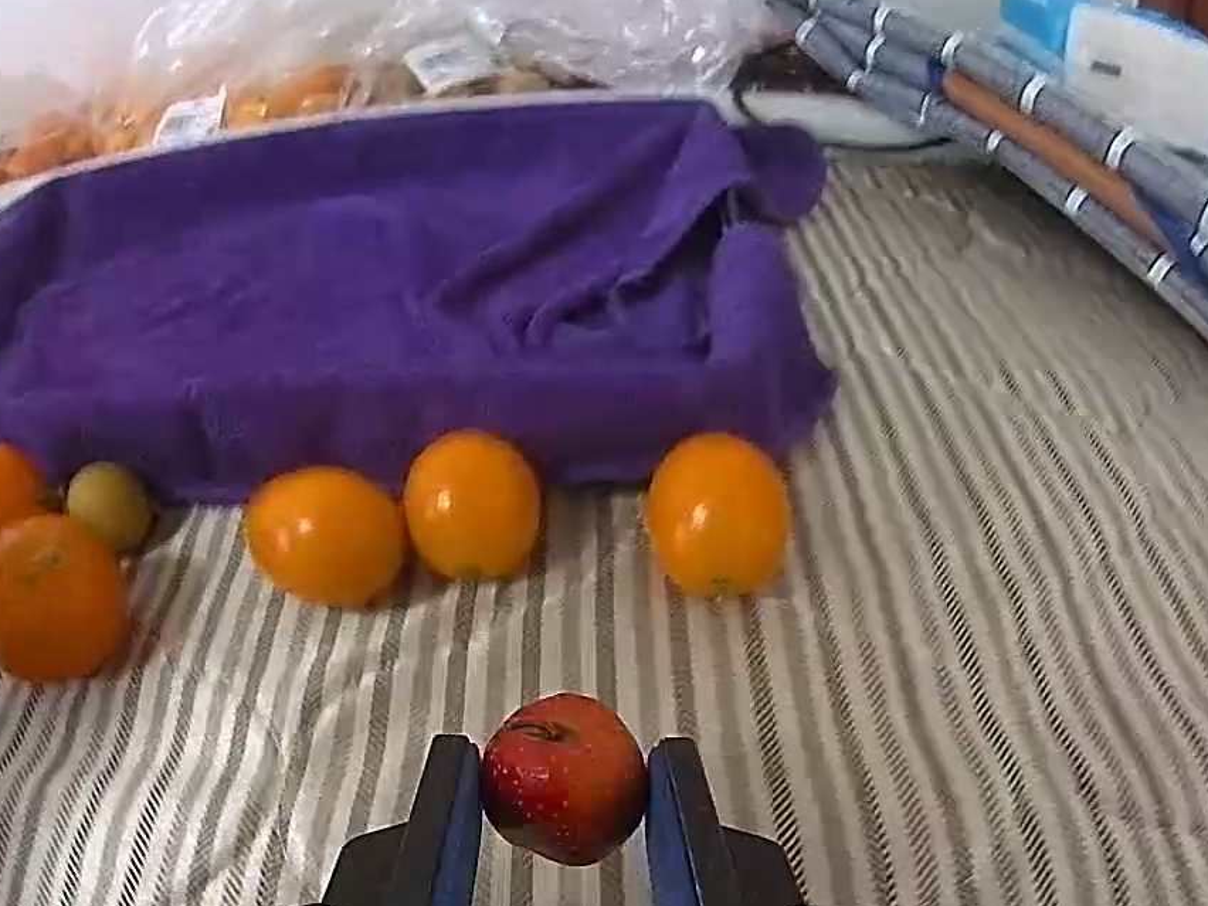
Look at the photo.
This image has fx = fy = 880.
Question: Hey, can you tell me whether the folded striped cloth seen at <1183, 214> is closer to the camera or farther from it than the small red fruit seen at <565, 798>?
Answer: farther

Question: Does moving the towel seen at <376, 284> to where the small red fruit seen at <565, 798> is mean moving it farther from the camera or closer to the camera?
Answer: closer

Question: In the wrist camera image, does the small red fruit seen at <565, 798> need to be moved right or left to be at the folded striped cloth seen at <1183, 214>?
Answer: right

Question: Toward the folded striped cloth seen at <1183, 214>: must the towel seen at <376, 284> shift left or right in the frame?
Answer: right

Question: Is the small red fruit seen at <565, 798> narrow enough for fingers limited to a 0.97 centimeters opening? True or false?
Answer: false

Question: Down or up in the picture: which way must the small red fruit seen at <565, 798> go to end up at the folded striped cloth seen at <1183, 214>?
Answer: up

Question: To reach the towel seen at <376, 284>, which vertical direction in the picture must the small red fruit seen at <565, 798> travel?
Answer: up

